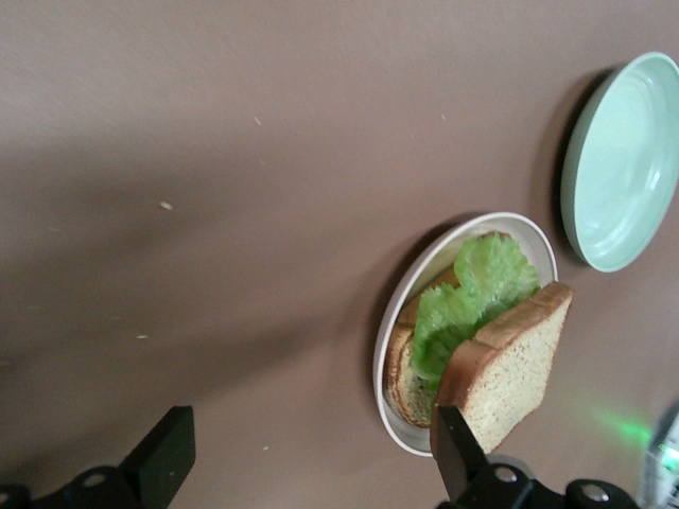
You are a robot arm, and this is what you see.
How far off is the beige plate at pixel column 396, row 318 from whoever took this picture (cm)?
28.5 cm
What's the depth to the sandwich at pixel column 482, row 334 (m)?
0.269 m
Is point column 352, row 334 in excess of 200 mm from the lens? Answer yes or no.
yes
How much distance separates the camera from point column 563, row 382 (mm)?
471 mm
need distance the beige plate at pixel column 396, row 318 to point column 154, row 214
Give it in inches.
6.6 in
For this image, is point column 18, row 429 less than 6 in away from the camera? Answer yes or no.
no
